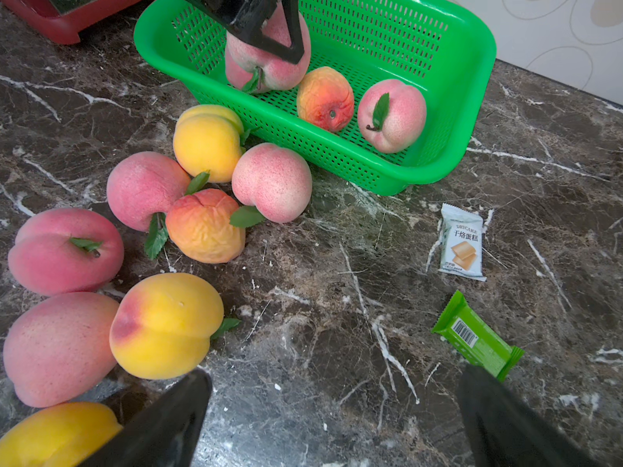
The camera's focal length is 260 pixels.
> which direction does the white snack packet at (x=461, y=243) need to be dragged to reach the pink peach at (x=271, y=69), right or left?
1) right 2) left
2) left
> Where is the pink peach at (x=271, y=69) vertically in the frame compared to the white snack packet at (x=461, y=243), up or down?
1) up 2) down
1) up
